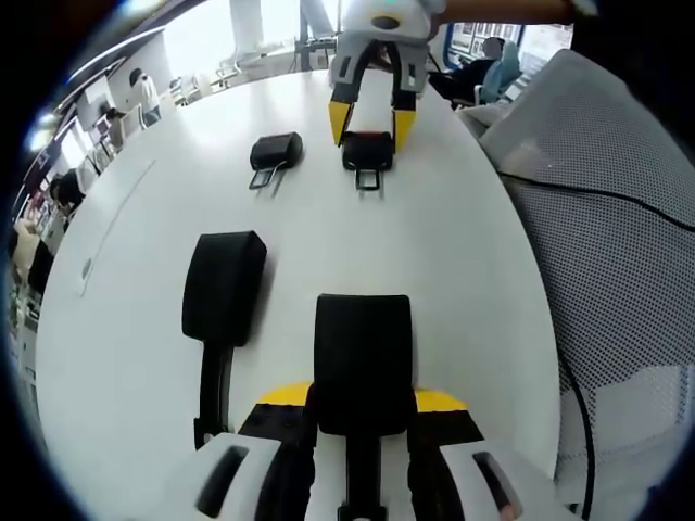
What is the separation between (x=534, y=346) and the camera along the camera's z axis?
131mm

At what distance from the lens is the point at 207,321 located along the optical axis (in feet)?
0.375

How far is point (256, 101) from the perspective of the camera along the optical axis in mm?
307

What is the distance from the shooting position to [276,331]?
13.4 cm

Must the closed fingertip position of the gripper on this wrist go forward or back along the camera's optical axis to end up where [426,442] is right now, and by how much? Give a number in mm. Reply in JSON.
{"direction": "back", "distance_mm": 57}

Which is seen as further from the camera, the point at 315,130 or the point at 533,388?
the point at 315,130

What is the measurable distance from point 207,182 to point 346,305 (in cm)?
21.6

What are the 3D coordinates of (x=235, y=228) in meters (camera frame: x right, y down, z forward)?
(-0.102, -0.040, 0.169)

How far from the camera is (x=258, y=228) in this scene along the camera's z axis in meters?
0.169

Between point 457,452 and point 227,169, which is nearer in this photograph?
point 457,452

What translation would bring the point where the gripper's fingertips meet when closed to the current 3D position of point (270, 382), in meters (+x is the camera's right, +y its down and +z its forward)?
(-0.055, 0.005, 0.004)

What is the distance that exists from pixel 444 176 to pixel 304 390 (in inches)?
8.65

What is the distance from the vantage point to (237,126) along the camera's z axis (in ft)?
0.846

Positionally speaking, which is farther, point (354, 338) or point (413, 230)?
point (413, 230)

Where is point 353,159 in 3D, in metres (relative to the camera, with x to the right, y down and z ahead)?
(-0.004, -0.107, 0.190)

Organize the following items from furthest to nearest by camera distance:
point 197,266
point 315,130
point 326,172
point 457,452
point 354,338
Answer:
point 315,130 → point 326,172 → point 197,266 → point 354,338 → point 457,452

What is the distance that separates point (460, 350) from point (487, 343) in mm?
21

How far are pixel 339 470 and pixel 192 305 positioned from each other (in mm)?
133

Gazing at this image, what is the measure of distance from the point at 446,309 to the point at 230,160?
27.1 cm

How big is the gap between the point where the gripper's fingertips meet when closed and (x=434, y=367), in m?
0.045

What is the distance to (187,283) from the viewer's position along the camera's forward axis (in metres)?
0.118

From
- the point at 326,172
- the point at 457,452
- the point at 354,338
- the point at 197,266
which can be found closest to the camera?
the point at 457,452

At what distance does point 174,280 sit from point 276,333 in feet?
0.352

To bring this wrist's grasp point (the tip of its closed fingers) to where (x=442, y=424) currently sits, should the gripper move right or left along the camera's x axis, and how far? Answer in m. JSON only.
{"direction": "right", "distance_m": 0.028}

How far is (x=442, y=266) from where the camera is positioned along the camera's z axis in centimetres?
15.8

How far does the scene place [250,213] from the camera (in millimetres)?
176

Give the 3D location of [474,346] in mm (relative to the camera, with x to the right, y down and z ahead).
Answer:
(77, 46, 132)
